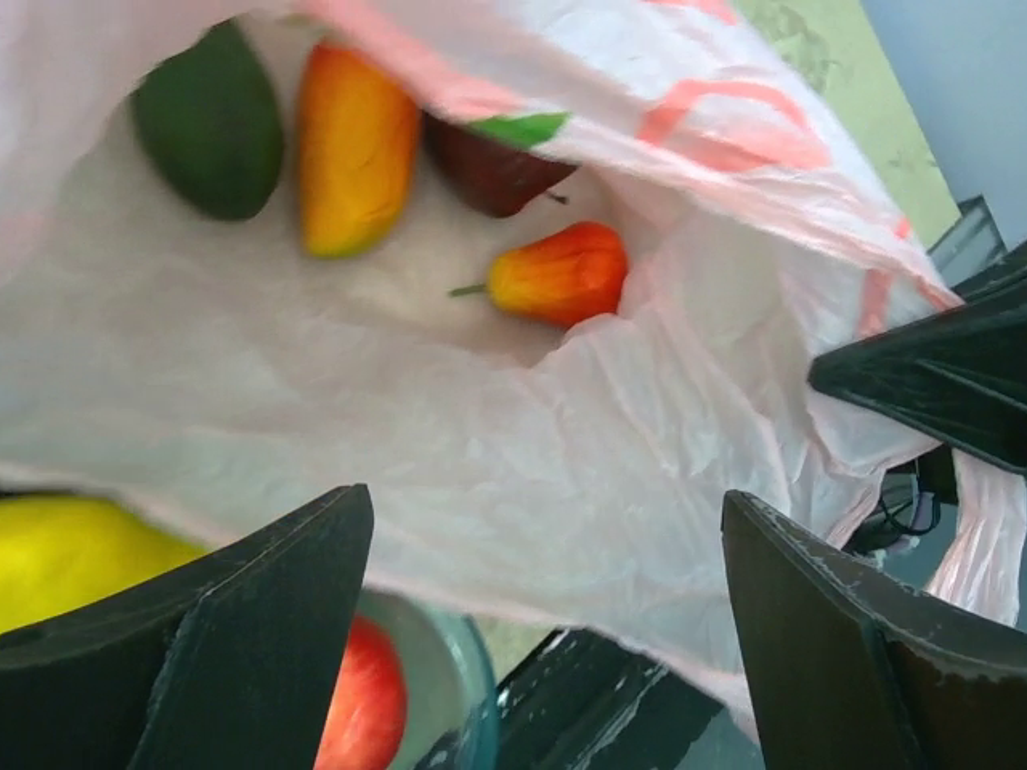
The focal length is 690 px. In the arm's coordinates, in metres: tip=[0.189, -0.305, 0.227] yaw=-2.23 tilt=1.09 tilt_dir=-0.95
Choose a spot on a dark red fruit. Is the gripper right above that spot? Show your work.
Dark red fruit: at (490, 161)
Where the gripper would land: (412, 506)
Gap right in the image ≈ 0.044 m
Gap up in the image ≈ 0.165 m
Image right, in the arm's axes = (cos(yaw), sin(yaw)) = (cos(-2.23), sin(-2.23)) = (-0.612, -0.790)
Image up, in the arm's axes = (-sin(yaw), cos(yaw)) = (0.790, -0.612)
Move = gap right × image right + gap up × image up = 0.044 × (-0.612, -0.790) + 0.165 × (0.790, -0.612) = (0.103, -0.136) m
Goal = tip + move = (0.189, -0.305) + (0.103, -0.136) = (0.292, -0.441) m
Distance to move = √(0.103² + (-0.136)²) = 0.171 m
Lined up (within 0.02 m)? 0.171 ≥ 0.02, so no
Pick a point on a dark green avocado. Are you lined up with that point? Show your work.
Dark green avocado: at (209, 121)
Where the gripper would land: (412, 506)
Gap right in the image ≈ -0.075 m
Gap up in the image ≈ 0.151 m
Image right, in the arm's axes = (cos(yaw), sin(yaw)) = (cos(-2.23), sin(-2.23)) = (-0.612, -0.790)
Image up, in the arm's axes = (-sin(yaw), cos(yaw)) = (0.790, -0.612)
Move = gap right × image right + gap up × image up = -0.075 × (-0.612, -0.790) + 0.151 × (0.790, -0.612) = (0.165, -0.033) m
Goal = tip + move = (0.189, -0.305) + (0.165, -0.033) = (0.354, -0.338) m
Distance to move = √(0.165² + (-0.033)²) = 0.168 m
Lined up (within 0.02 m)? 0.168 ≥ 0.02, so no
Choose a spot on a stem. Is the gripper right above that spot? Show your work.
Stem: at (469, 291)
Where the gripper would land: (412, 506)
Gap right in the image ≈ 0.055 m
Gap up in the image ≈ 0.116 m
Image right, in the arm's axes = (cos(yaw), sin(yaw)) = (cos(-2.23), sin(-2.23)) = (-0.612, -0.790)
Image up, in the arm's axes = (-sin(yaw), cos(yaw)) = (0.790, -0.612)
Move = gap right × image right + gap up × image up = 0.055 × (-0.612, -0.790) + 0.116 × (0.790, -0.612) = (0.058, -0.114) m
Goal = tip + move = (0.189, -0.305) + (0.058, -0.114) = (0.247, -0.419) m
Distance to move = √(0.058² + (-0.114)²) = 0.128 m
Lined up (within 0.02 m)? 0.128 ≥ 0.02, so no
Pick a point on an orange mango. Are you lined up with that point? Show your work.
Orange mango: at (353, 143)
Where the gripper would land: (412, 506)
Gap right in the image ≈ -0.018 m
Gap up in the image ≈ 0.160 m
Image right, in the arm's axes = (cos(yaw), sin(yaw)) = (cos(-2.23), sin(-2.23)) = (-0.612, -0.790)
Image up, in the arm's axes = (-sin(yaw), cos(yaw)) = (0.790, -0.612)
Move = gap right × image right + gap up × image up = -0.018 × (-0.612, -0.790) + 0.160 × (0.790, -0.612) = (0.137, -0.084) m
Goal = tip + move = (0.189, -0.305) + (0.137, -0.084) = (0.326, -0.389) m
Distance to move = √(0.137² + (-0.084)²) = 0.161 m
Lined up (within 0.02 m)? 0.161 ≥ 0.02, so no
